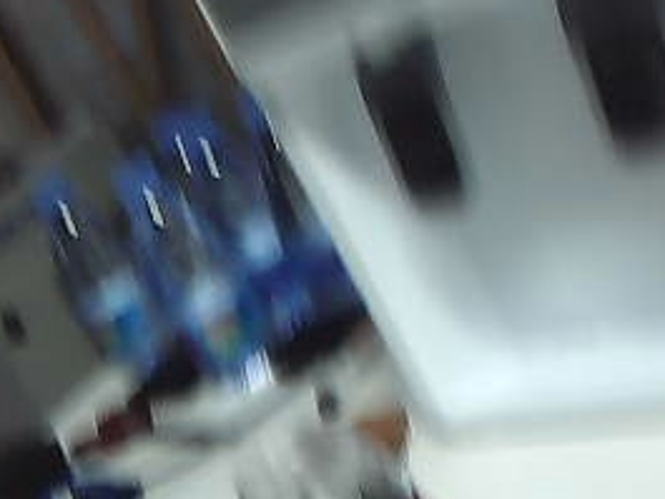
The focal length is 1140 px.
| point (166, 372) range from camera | 89.2 cm. |
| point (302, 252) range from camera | 84.1 cm. |
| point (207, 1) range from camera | 51.9 cm. |
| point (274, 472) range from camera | 37.9 cm. |
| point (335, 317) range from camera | 80.6 cm. |
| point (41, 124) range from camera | 274.3 cm. |
